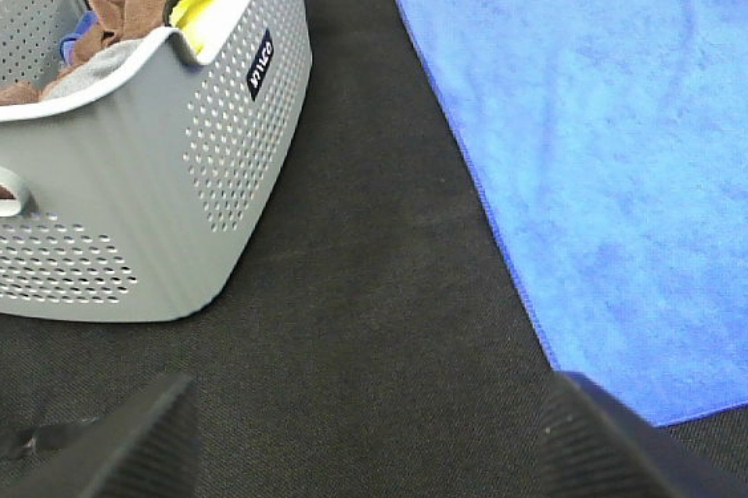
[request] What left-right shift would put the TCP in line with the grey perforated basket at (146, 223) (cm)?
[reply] It comes to 12 cm left.
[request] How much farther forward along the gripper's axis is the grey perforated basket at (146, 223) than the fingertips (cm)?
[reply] About 25 cm along the axis.
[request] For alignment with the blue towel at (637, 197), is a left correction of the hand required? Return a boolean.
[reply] false
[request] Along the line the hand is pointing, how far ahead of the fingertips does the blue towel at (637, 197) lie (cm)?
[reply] Looks like 35 cm.
